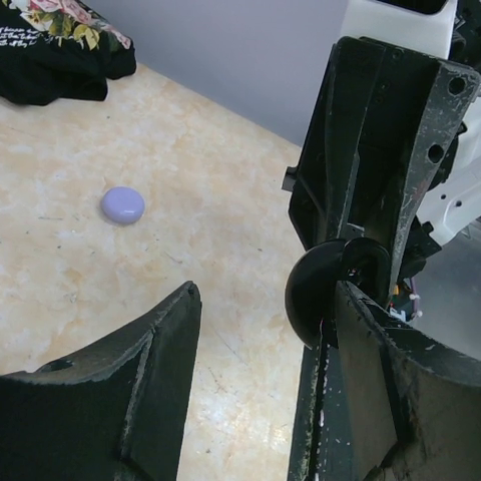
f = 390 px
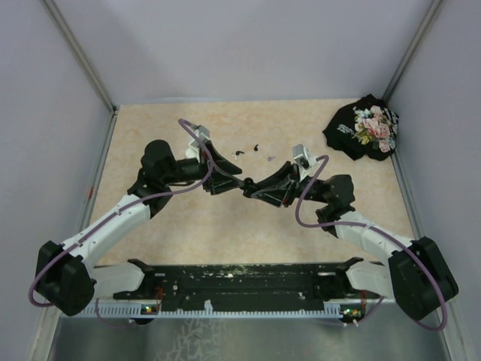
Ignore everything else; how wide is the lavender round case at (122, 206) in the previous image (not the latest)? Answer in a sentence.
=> The width of the lavender round case at (122, 206) in the previous image (not the latest) is 0.050 meters.
